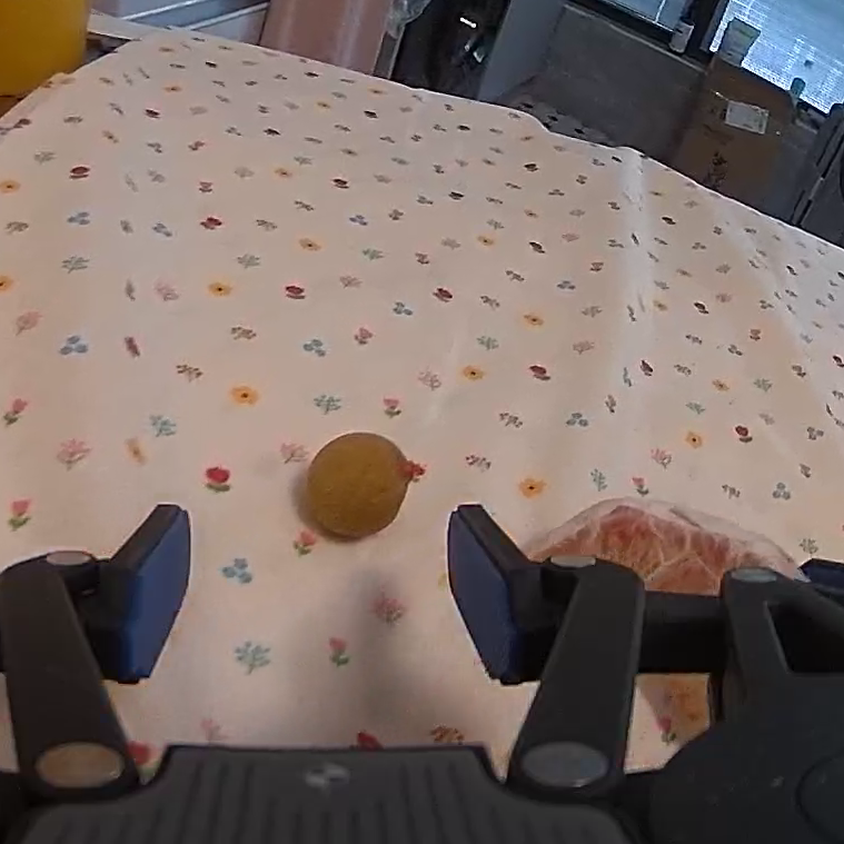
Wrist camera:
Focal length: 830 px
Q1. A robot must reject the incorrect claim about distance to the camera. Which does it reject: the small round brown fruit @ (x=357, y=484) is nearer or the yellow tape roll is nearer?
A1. the yellow tape roll is nearer

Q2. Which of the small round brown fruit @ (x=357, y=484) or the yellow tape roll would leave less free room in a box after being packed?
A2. the yellow tape roll

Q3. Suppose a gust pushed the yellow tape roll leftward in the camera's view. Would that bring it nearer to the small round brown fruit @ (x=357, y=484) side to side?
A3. no

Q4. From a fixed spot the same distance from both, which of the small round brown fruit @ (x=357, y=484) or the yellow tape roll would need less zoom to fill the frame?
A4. the yellow tape roll

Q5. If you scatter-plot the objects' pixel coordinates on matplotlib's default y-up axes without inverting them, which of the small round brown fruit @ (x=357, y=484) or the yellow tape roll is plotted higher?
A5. the small round brown fruit

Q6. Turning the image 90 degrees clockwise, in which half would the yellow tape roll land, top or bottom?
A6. top

